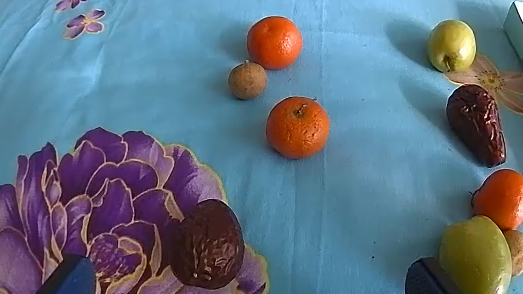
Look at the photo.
Measured across, the small brown fruit at <246, 80> comes to 2.5 cm.
The distance from the small brown fruit at <246, 80> to the blue floral cloth at <77, 116> is 12.1 cm.
The green fruit at <475, 256> is at a depth of 14.6 cm.
